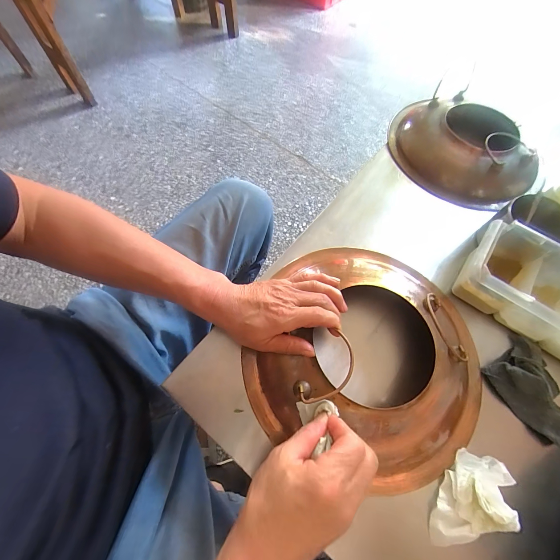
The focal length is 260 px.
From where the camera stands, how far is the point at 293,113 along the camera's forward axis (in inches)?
48.10

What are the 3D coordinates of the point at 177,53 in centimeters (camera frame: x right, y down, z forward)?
(-57.3, -126.4, 145.7)

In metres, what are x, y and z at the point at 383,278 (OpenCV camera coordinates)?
(0.135, -0.001, 0.341)

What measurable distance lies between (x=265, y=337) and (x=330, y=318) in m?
0.072

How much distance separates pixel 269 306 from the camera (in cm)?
28.0

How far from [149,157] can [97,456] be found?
116.4 cm

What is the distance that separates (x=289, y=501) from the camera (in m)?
0.193

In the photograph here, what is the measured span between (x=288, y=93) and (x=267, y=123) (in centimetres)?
21.8

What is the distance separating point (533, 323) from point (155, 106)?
1.577 m

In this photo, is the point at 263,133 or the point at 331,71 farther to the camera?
the point at 331,71

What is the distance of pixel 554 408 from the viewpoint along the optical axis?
29.6cm

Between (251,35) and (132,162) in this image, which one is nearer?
(132,162)

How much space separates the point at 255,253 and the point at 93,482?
34.2cm

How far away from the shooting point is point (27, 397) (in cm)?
22.1

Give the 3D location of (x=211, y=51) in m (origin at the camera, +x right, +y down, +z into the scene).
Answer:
(-0.389, -1.294, 1.478)

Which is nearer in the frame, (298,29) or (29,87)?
(29,87)

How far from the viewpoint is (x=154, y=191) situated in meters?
1.013

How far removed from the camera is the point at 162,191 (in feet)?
3.339

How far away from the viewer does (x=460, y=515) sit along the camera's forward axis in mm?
257

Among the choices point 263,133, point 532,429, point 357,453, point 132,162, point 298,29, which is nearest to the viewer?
point 357,453

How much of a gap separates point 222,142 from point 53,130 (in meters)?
0.729

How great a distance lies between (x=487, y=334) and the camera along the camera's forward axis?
0.363 metres

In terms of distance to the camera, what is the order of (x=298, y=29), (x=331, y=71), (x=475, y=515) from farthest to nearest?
(x=298, y=29) → (x=331, y=71) → (x=475, y=515)
